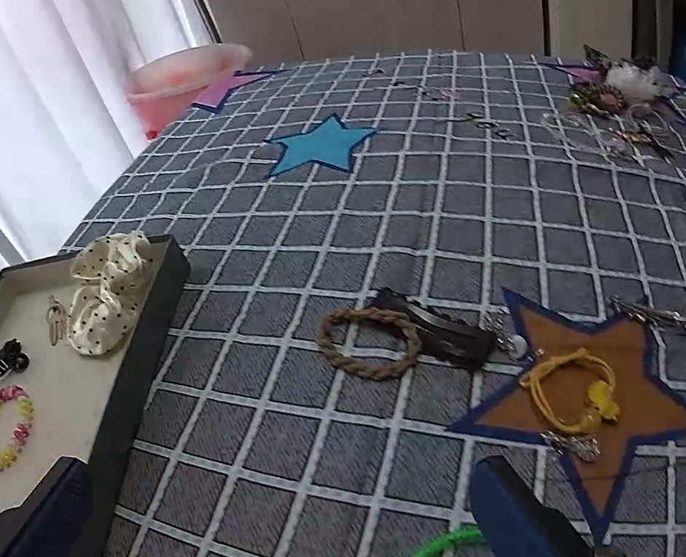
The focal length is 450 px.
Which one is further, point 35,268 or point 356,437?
point 35,268

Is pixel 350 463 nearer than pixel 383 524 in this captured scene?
No

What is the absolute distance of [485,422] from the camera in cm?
21.7

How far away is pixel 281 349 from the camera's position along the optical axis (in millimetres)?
272

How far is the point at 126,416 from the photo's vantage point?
23.5 centimetres

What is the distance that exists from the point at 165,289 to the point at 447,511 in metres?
0.236

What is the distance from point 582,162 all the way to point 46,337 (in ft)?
1.613

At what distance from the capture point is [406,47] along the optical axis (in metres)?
1.431

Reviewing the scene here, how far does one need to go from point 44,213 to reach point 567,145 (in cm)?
98.4

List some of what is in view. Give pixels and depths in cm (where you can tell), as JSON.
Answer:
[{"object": "grey checked cloth", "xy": [437, 214], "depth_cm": 33.7}, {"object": "braided bracelet", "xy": [368, 338]}, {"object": "polka-dot scrunchie", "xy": [106, 294], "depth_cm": 28.9}, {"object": "black band", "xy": [445, 332]}, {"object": "yellow cord bracelet", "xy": [576, 394]}, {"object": "shallow tray", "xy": [146, 361], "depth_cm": 26.8}]

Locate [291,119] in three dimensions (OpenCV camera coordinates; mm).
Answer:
(-57, -191, 510)

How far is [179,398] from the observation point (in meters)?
0.258

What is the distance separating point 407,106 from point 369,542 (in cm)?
44.1

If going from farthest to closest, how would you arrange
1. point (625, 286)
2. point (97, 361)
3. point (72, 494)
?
point (97, 361), point (625, 286), point (72, 494)

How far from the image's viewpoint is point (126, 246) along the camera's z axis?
28.7 centimetres

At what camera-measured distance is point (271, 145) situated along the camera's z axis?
463mm

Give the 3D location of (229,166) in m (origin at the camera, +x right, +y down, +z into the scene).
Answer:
(-0.116, -0.119, 0.449)

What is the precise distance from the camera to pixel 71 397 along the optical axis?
0.264 meters
